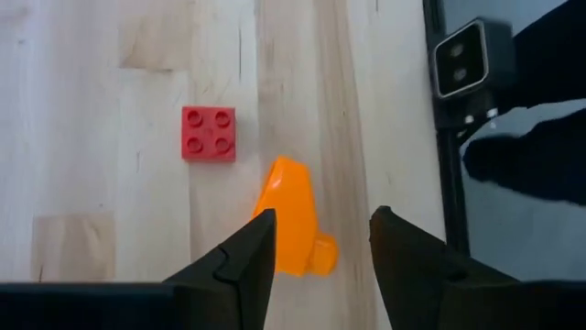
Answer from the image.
Q: From this vantage point, how far off is the spot at pixel (100, 164)?
A: 0.181 m
Q: the depth at the spot at pixel (226, 165)?
A: 0.197 m
Q: Is the camera closer to the spot at pixel (422, 265) than to the spot at pixel (153, 137)?
A: Yes
Q: Can you measure the spot at pixel (297, 87) to the spot at pixel (153, 137)?
A: 0.103 m
Q: Which object lies further away from the lens, the spot at pixel (423, 104) or the spot at pixel (434, 286)?
A: The spot at pixel (423, 104)
Q: Please tell me the depth of the spot at pixel (297, 87) as seen from the camera.
A: 0.214 m
